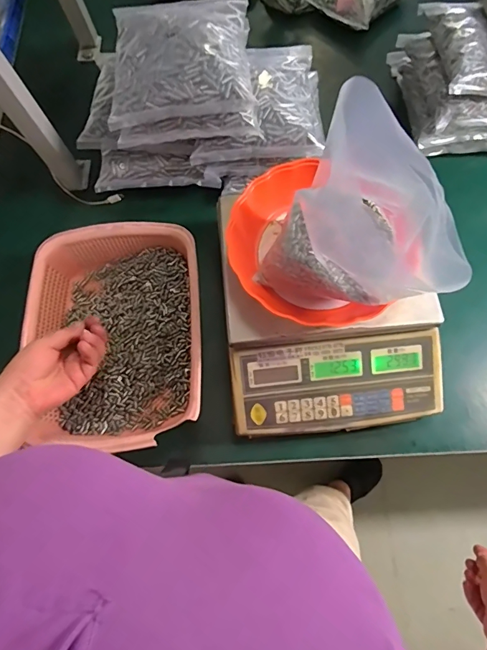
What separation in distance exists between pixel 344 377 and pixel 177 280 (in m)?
0.273

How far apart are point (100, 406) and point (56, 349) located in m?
0.122

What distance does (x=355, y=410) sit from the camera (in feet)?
1.627

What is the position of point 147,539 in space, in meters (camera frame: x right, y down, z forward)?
(-0.048, 0.108, 0.214)

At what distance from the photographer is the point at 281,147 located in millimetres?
579

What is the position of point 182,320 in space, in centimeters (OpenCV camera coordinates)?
(-8.5, -0.7, 58.4)

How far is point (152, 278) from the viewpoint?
1.986 feet

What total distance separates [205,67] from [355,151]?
0.938 ft

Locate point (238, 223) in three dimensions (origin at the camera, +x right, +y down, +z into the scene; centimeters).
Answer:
(-0.6, -11.8, 47.7)

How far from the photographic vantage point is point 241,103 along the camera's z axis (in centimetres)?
51.3

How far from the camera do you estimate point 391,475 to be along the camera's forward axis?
115.4 centimetres

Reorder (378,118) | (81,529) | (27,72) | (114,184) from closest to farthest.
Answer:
(81,529)
(378,118)
(114,184)
(27,72)

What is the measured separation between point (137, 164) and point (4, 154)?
26.0cm

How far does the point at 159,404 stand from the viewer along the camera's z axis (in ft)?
1.828

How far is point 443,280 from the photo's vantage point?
11.89 inches

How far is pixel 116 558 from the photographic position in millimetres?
201

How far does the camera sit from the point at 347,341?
48.2cm

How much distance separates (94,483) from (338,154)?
29.4cm

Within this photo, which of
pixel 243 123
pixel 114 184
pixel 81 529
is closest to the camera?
pixel 81 529

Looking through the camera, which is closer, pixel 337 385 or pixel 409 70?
pixel 337 385

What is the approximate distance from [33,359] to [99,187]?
305 millimetres

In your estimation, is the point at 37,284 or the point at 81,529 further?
the point at 37,284

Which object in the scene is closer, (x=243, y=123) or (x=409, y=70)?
(x=243, y=123)
